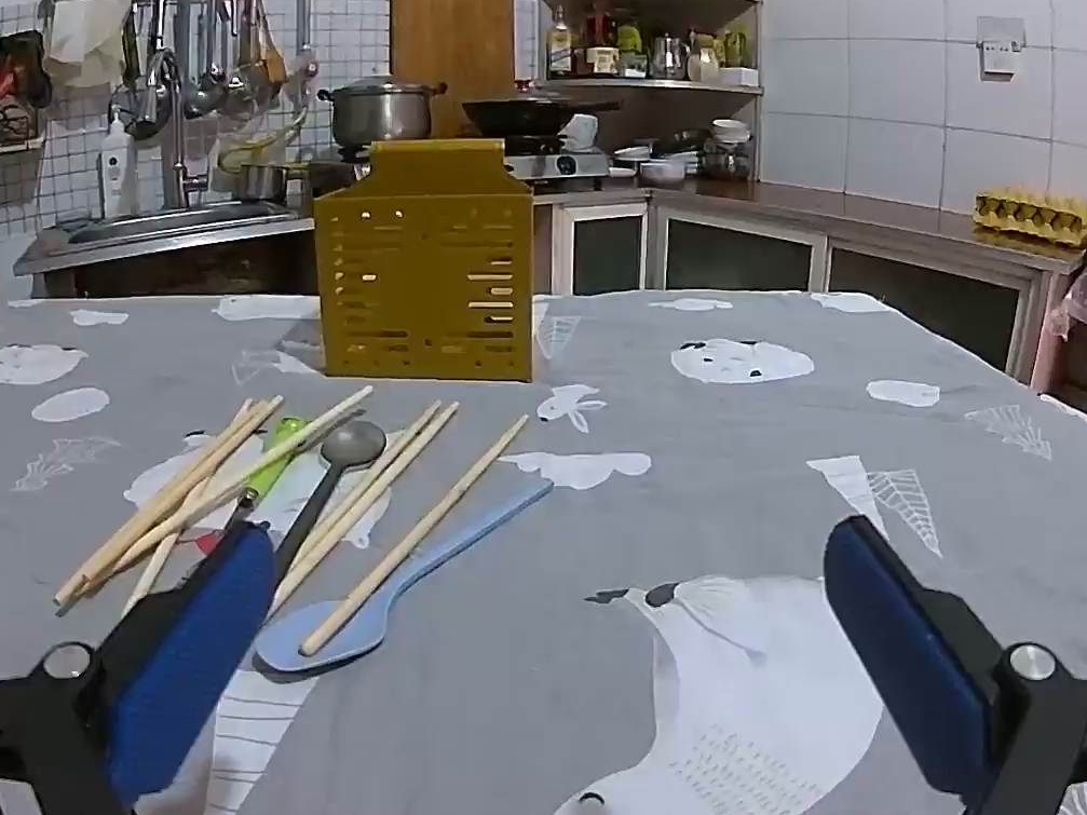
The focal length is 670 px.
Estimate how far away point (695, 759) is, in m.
0.17
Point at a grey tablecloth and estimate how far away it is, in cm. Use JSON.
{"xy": [653, 375], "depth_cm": 46.8}
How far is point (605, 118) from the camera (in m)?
2.24
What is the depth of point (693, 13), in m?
2.04
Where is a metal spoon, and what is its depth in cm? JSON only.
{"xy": [340, 466], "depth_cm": 33.0}
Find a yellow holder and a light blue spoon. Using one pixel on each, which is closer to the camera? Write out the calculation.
Yellow holder: at (426, 294), depth ≈ 45.0 cm
Light blue spoon: at (354, 642), depth ≈ 21.4 cm
Comparison: 21.4 < 45.0
Closer to the camera: light blue spoon
